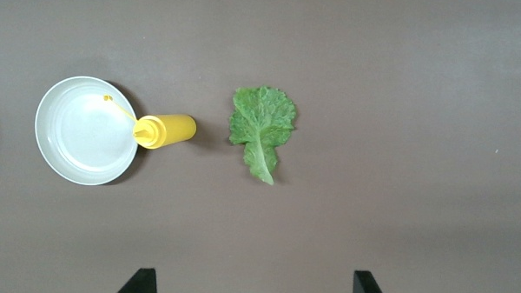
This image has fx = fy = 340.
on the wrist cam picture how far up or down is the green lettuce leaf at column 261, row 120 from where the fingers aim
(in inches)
2.9 up

